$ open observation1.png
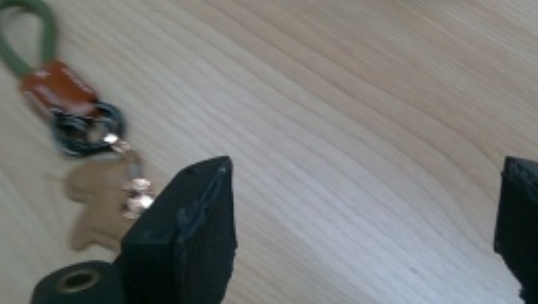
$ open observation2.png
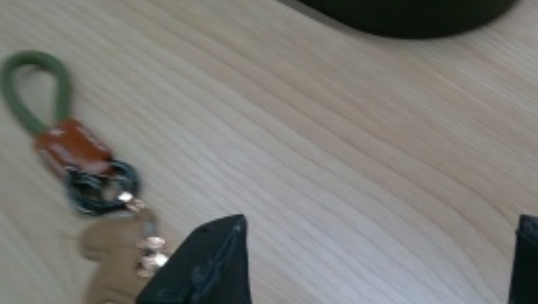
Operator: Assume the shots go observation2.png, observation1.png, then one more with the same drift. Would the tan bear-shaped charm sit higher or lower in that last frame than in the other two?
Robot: higher
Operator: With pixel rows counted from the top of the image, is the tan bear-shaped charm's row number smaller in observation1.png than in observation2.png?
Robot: yes
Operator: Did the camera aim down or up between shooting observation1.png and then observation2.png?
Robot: up
